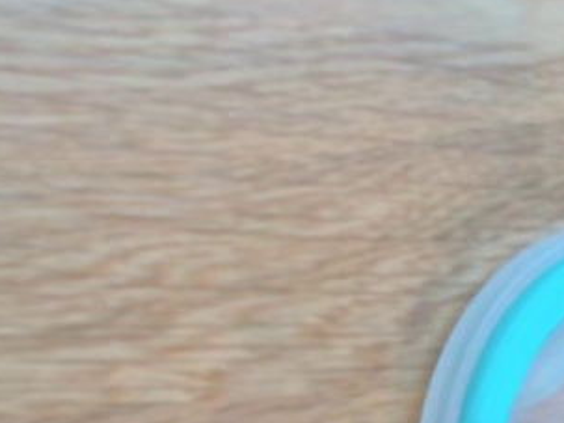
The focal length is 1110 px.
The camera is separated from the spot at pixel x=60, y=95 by fourteen centimetres.
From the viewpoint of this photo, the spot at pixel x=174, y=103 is fourteen centimetres away.
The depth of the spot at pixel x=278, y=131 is fifteen centimetres.
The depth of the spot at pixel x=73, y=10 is fourteen centimetres.
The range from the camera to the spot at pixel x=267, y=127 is fifteen centimetres.
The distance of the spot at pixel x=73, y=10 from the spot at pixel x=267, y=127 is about three centimetres.
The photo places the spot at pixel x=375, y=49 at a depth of sixteen centimetres.
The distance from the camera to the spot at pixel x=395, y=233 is sixteen centimetres.
